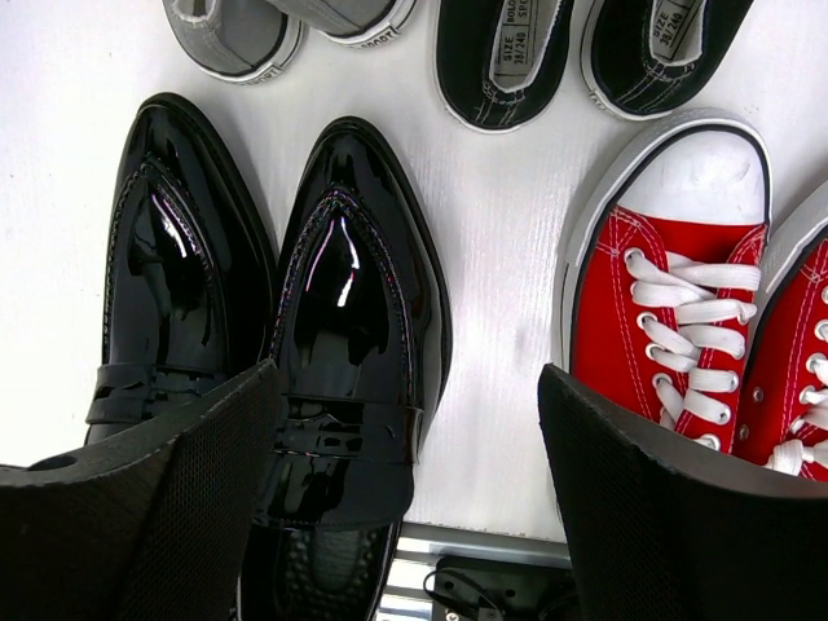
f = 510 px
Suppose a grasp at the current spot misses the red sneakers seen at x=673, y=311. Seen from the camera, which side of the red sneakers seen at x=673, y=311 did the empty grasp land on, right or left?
Left.
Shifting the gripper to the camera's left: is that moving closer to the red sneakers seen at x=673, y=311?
No.
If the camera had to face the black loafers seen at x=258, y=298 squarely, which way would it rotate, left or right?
Left.
